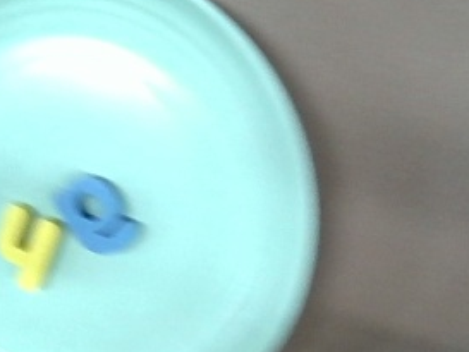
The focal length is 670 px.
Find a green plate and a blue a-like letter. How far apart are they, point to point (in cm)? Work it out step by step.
Green plate: pixel (152, 67), depth: about 25.5 cm
Blue a-like letter: pixel (100, 217), depth: about 27.5 cm
Difference in the image plane: about 6.1 cm
Depth difference = 27.5 - 25.5 = 2.0 cm
Straight-line distance = sqrt(difference in the image plane^2 + depth difference^2) = sqrt(6.1^2 + 2.0^2) = 6.4 cm
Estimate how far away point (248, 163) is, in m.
0.254
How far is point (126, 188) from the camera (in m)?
0.272
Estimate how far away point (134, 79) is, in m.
0.259
